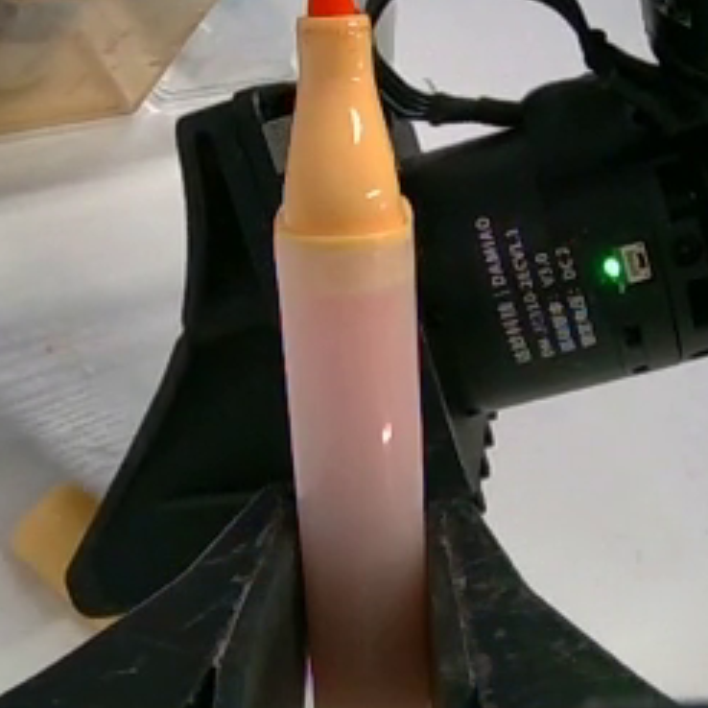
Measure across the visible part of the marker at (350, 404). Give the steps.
Real size ≈ 1.4 cm
Edges: (290, 407), (419, 401)
Size in pixels = sqrt((419 - 290)^2 + (407 - 401)^2) = 129 px
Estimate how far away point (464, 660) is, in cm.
8.9
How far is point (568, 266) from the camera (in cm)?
20.8
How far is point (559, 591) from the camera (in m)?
0.373
